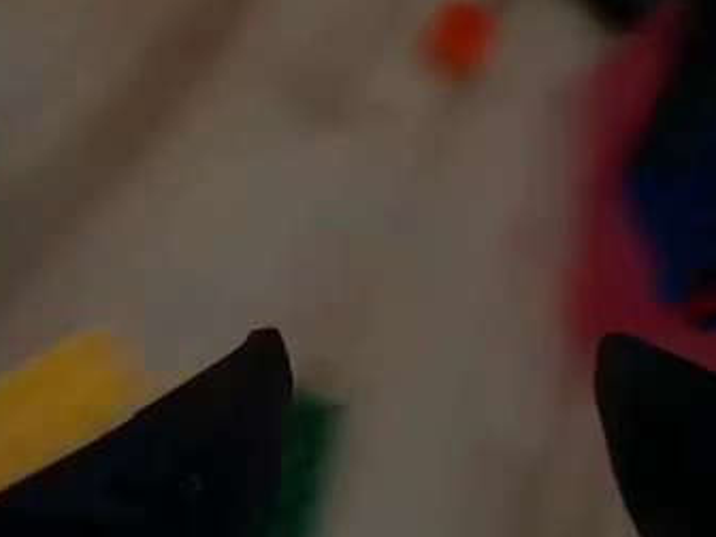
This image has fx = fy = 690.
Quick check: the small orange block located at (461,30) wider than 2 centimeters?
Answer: yes
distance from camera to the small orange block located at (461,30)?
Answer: 41.7 centimeters
